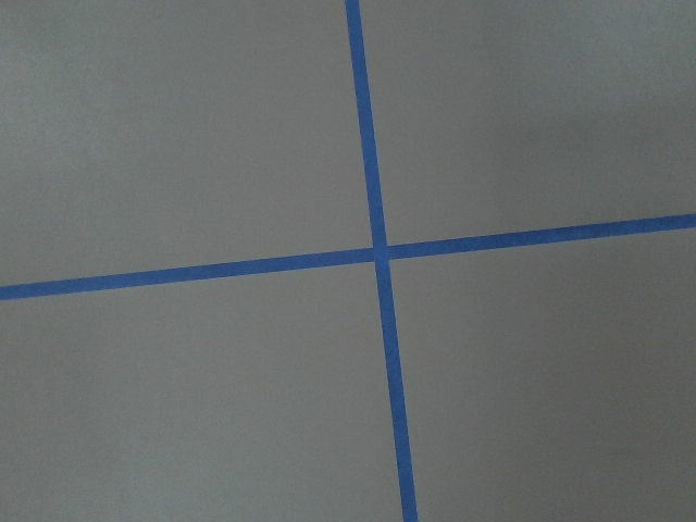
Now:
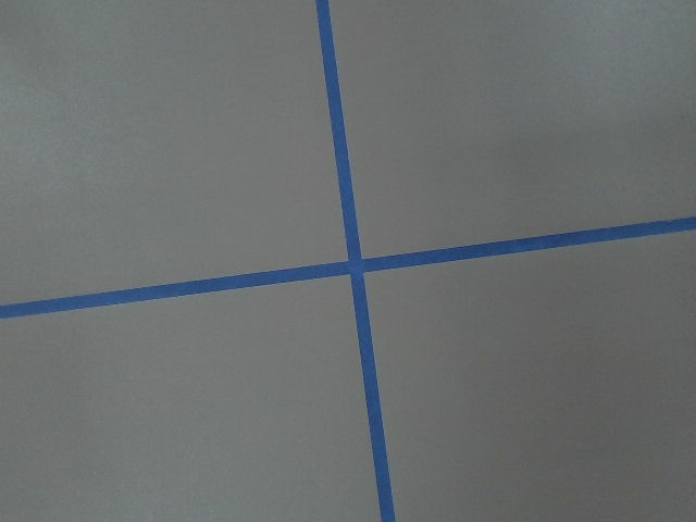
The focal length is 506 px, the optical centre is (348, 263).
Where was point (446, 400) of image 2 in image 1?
[474, 397]
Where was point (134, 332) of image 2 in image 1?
[143, 318]
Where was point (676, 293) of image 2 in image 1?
out of view
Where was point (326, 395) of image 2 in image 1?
[347, 389]
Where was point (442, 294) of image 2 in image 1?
[472, 284]
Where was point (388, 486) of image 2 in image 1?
[411, 485]
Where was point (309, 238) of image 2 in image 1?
[331, 222]
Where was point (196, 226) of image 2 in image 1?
[210, 207]
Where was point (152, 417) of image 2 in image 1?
[163, 408]
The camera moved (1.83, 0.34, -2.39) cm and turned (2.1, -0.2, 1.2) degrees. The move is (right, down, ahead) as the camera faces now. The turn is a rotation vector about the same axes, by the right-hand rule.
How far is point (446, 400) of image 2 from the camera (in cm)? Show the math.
In image 1: (474, 397)
Lens distortion: small
Corrected for the turn = (474, 397) rotated by (-2.1, 0.2, -1.2) degrees = (480, 414)
Parallax in x = 480 - 446 = 34 px
Pixels from centre = 480 - 348 = 132 px
Depth = (focal length * move right - pixels from centre * move ahead) / parallax = (506 * 1.83 - 132 * (-2.39)) / 34 = (925.98 - (-315.48)) / 34 = 1241.46 / 34 = 36.5 cm
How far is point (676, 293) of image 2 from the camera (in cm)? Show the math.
In image 1: out of view, so can't triangulate
Estimated depth ~ 37.0 cm
